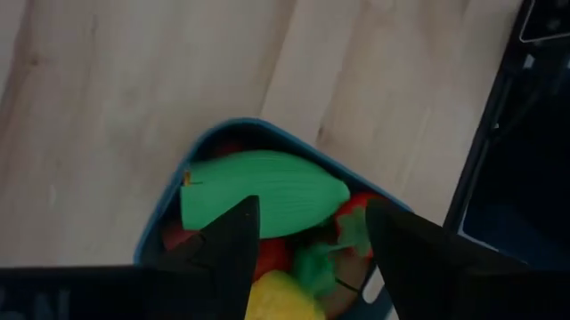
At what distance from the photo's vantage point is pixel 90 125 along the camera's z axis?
0.169 m

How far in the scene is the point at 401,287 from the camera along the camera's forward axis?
81mm

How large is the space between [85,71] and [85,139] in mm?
39

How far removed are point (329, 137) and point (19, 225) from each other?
20.2 cm

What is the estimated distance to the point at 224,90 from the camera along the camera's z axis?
0.623 feet

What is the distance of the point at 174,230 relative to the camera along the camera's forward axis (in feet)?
0.454

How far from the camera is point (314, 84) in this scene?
0.208 meters

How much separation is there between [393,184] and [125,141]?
203mm

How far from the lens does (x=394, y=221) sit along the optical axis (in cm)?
8.3

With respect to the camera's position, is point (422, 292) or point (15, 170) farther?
point (15, 170)

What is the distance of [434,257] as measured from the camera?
6.5cm

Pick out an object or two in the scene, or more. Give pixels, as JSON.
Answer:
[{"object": "blue-teal tupperware", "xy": [170, 223]}]

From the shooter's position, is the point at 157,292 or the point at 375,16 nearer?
the point at 157,292

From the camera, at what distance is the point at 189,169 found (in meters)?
0.135

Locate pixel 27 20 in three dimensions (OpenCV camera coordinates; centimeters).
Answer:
(-13.9, -7.6, 15.3)

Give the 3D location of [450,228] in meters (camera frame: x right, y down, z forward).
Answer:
(0.154, 0.062, 0.270)

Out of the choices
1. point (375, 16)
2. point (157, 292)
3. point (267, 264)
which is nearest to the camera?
point (157, 292)

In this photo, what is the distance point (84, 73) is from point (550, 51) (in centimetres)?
33.7
